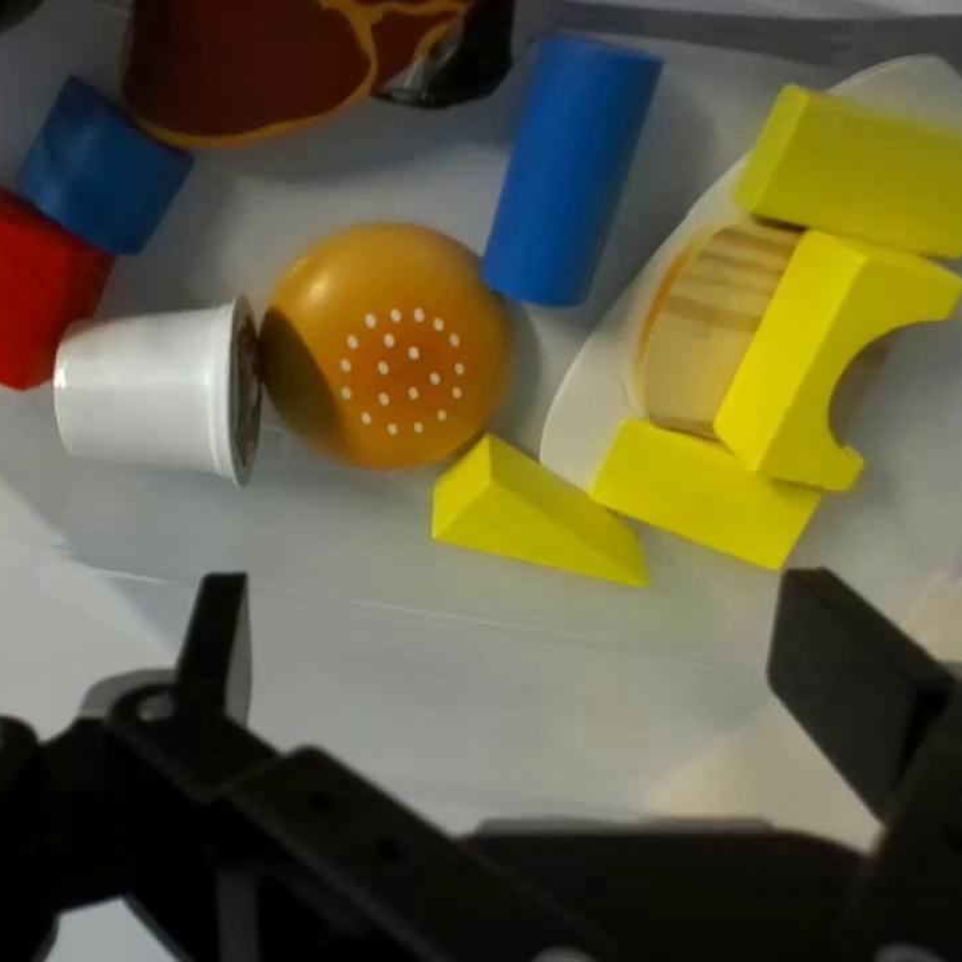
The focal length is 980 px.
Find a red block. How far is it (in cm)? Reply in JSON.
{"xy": [23, 275], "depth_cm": 24.4}
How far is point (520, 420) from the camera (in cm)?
29.2
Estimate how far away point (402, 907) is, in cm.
7.7
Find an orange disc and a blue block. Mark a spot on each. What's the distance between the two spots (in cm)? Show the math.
Orange disc: pixel (385, 322), depth ≈ 25.8 cm
Blue block: pixel (592, 82), depth ≈ 21.5 cm
Offset in the image plane ≈ 6.3 cm
Depth offset = 25.8 - 21.5 = 4.3 cm
Total distance = √(offset in the image plane² + depth offset²) = √(6.3² + 4.3²) = 7.6 cm
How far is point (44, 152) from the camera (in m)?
0.242
